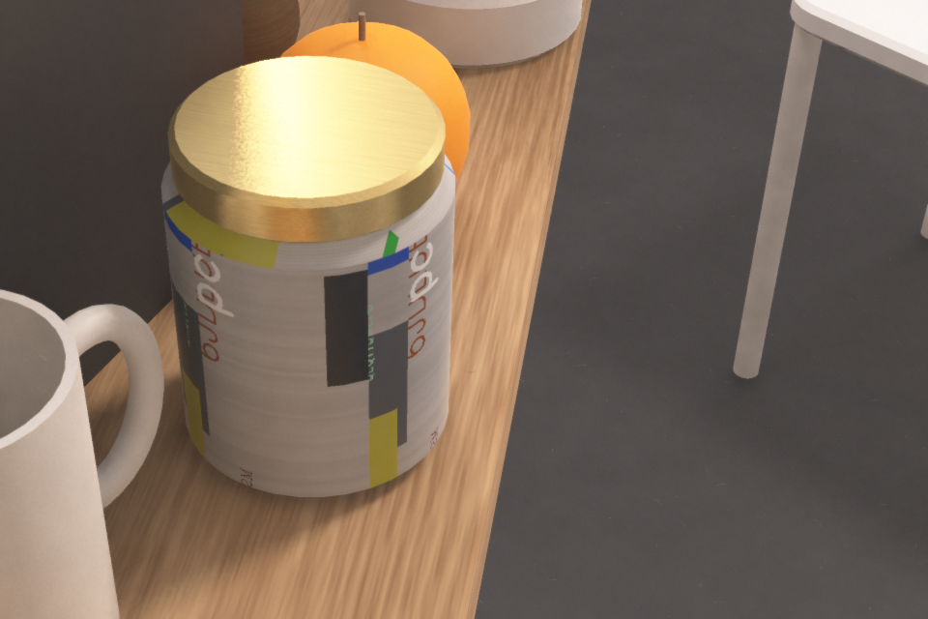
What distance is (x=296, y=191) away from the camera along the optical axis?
0.43 metres

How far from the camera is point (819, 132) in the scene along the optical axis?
7.132 feet

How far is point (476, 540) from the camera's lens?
0.48 meters

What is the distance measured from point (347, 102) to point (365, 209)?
47 mm

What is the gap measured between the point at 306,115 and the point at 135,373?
87 mm

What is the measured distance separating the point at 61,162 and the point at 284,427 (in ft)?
0.34

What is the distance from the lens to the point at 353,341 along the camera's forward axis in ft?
1.48

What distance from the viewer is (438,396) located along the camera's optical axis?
1.622 ft

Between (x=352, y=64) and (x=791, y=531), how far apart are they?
120.9cm

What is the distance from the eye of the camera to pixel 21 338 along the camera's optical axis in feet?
1.37

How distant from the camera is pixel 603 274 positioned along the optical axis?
75.31 inches

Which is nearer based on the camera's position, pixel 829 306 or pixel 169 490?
pixel 169 490

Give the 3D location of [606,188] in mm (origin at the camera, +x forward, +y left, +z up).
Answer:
(2054, -182, 155)

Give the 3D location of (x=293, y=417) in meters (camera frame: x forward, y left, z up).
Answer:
(0.465, 0.049, -0.031)

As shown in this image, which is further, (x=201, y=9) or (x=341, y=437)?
(x=201, y=9)

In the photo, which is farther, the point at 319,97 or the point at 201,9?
the point at 201,9

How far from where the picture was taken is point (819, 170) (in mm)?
2100
